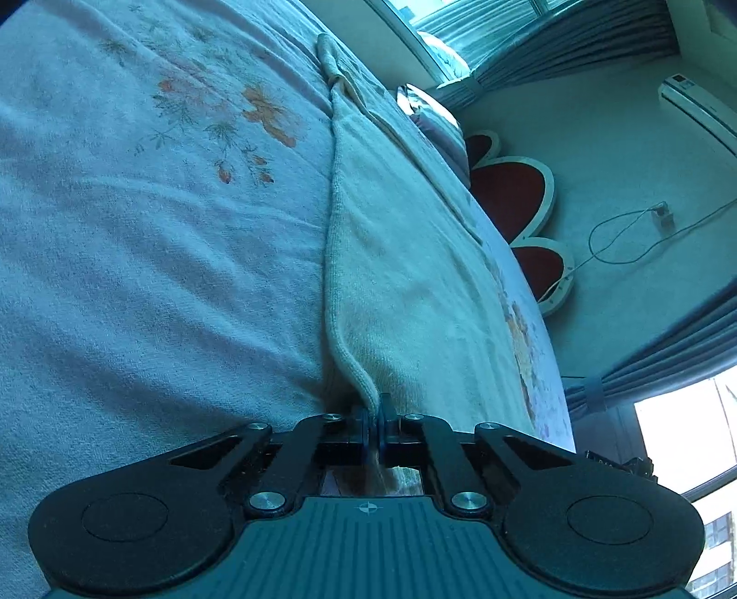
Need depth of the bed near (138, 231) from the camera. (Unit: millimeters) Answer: Approx. 96 mm.
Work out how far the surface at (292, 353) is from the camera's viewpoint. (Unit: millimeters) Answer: Approx. 132 mm.
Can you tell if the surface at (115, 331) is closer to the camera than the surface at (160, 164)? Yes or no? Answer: Yes.
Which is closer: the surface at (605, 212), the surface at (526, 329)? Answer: The surface at (526, 329).
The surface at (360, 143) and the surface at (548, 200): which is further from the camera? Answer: The surface at (548, 200).
